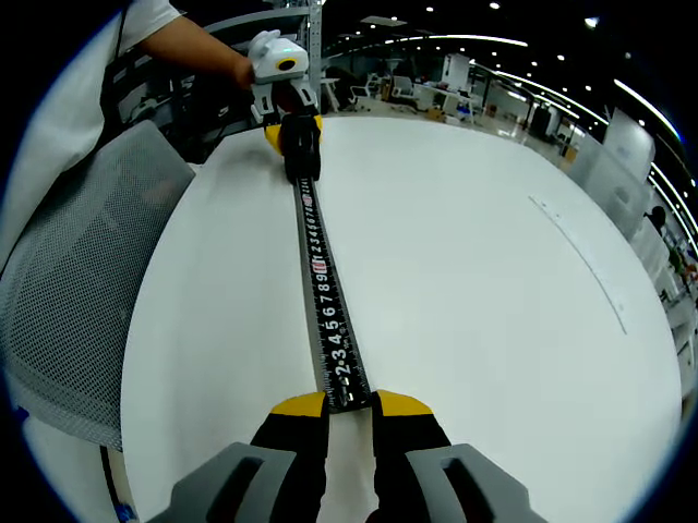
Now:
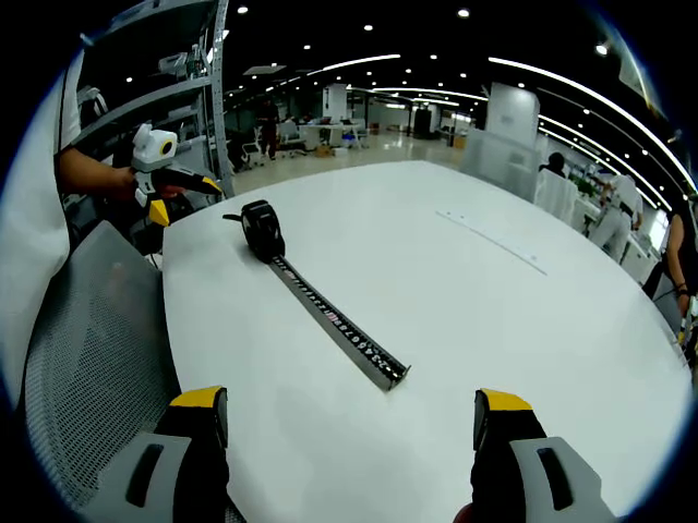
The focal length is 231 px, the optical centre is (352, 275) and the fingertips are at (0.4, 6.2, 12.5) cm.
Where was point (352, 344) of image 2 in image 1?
[315, 305]
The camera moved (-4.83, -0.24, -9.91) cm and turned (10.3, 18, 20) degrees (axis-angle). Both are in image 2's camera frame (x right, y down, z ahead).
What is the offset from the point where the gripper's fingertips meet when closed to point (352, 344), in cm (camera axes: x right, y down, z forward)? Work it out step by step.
Same point in image 1: (315, 305)
Lens distortion: small
Corrected for the turn = (315, 305) rotated by (-10.3, -18, -20) degrees = (254, 380)
Shift in x = 254 − 352 = -98 px
Pixels from centre = 254 − 352 = -98 px
Depth = (focal length × move right − pixels from centre × move ahead) ÷ shift = (231 × (-4.83) − (-98) × (-9.91)) ÷ (-98) = (-1115.73 − 971.18) ÷ (-98) = -2086.91 ÷ (-98) = 21.3 cm
Right of the camera ≈ 0.1 cm
Down from the camera ≈ 6.6 cm
From the fingertips = (right, down, depth) − fingertips = (0.1, 6.6, 21.3) − (0.4, 6.2, 12.5) = (-0.3, 0.4, 8.8) cm
Between the fingers? no
